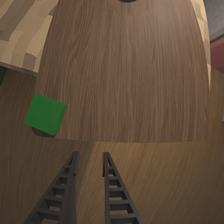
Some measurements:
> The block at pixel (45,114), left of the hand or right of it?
left
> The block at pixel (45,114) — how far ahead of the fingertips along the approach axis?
~0.057 m
